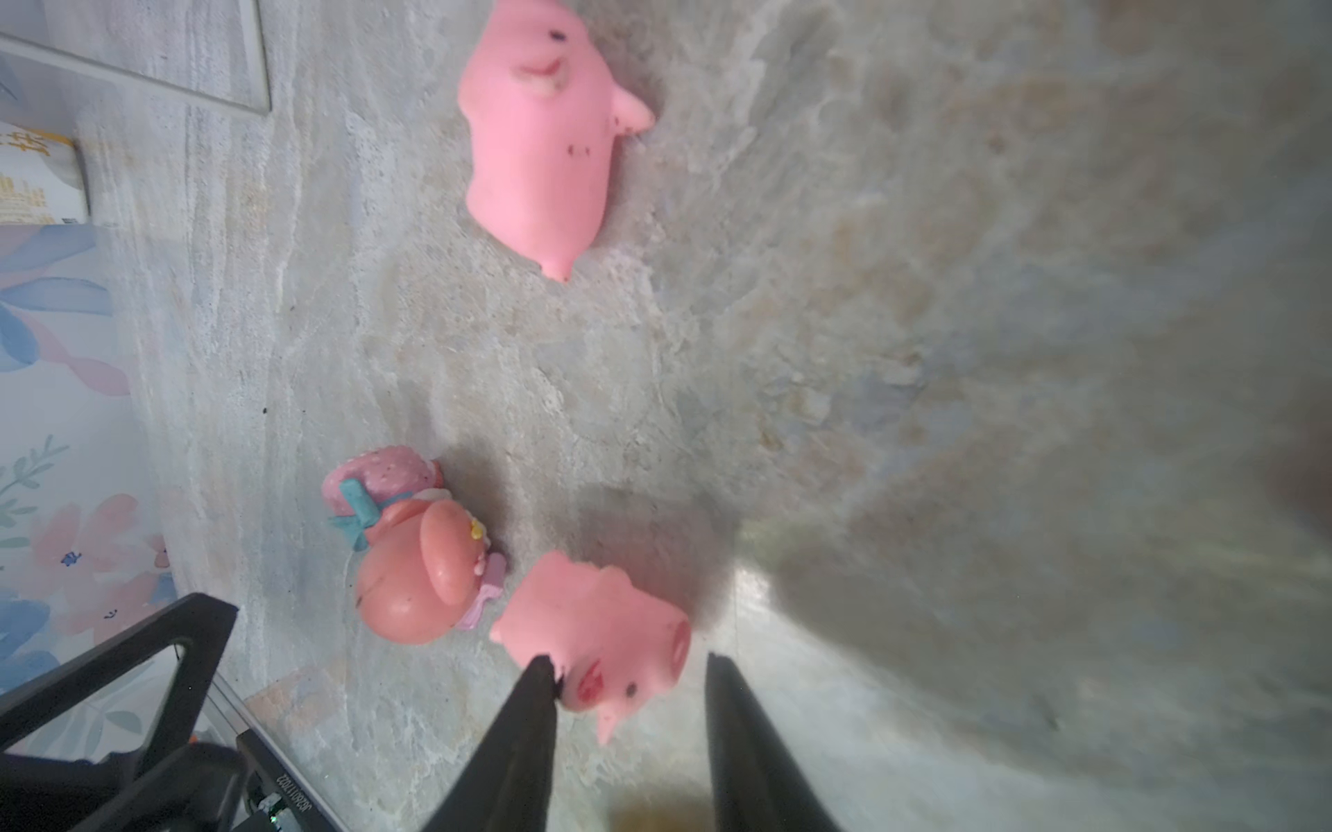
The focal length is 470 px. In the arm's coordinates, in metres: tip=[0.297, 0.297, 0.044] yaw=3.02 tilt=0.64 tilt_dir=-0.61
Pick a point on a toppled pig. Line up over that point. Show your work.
Toppled pig: at (597, 633)
Spot straight below the gripper: (665, 653)
Offset right in the picture: about -0.014 m
Offset up in the picture: about 0.004 m
Picture right, in the arm's axes = (cos(yaw), sin(yaw)) = (cos(3.02), sin(3.02)) = (-0.993, 0.121)
Picture up, in the arm's axes = (-sin(yaw), cos(yaw)) = (-0.121, -0.993)
Move = offset right * picture right + offset up * picture up = -0.014 * (-0.993, 0.121) + 0.004 * (-0.121, -0.993) = (0.013, -0.006) m
New position = tip + move = (0.297, 0.297) + (0.013, -0.006) = (0.310, 0.291) m
Length of the move = sqrt(0.013^2 + (-0.006)^2) = 0.014 m
Already lined up (within 0.02 m)? 0.014 < 0.02, so yes
